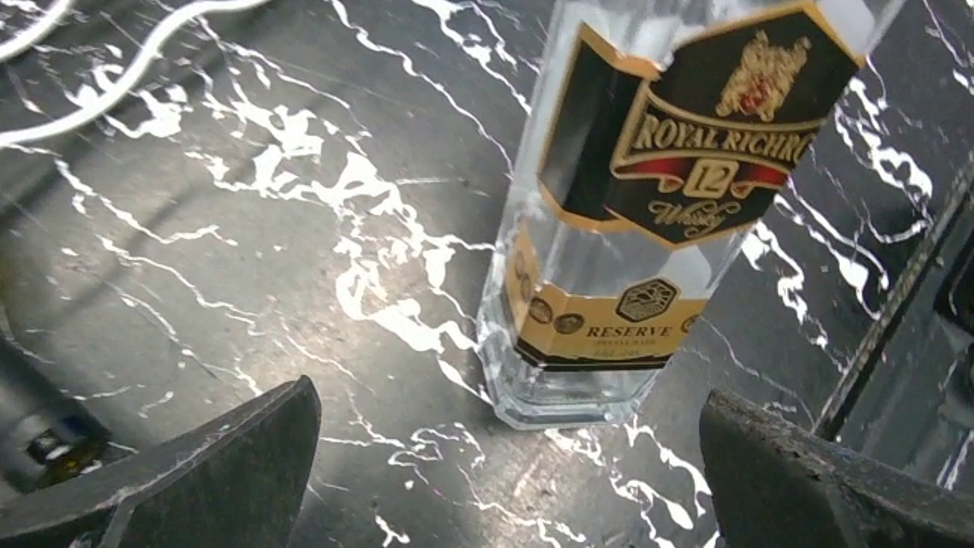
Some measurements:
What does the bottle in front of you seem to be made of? Clear glass or clear plastic
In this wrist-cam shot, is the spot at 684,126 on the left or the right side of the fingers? right
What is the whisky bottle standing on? The bottle is standing on a dark surface with white marble-like veins.
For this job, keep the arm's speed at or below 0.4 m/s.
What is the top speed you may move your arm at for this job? I may move my arm at up to 0.4 m/s.
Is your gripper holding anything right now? No, my gripper's jaws are open and nothing is between them.
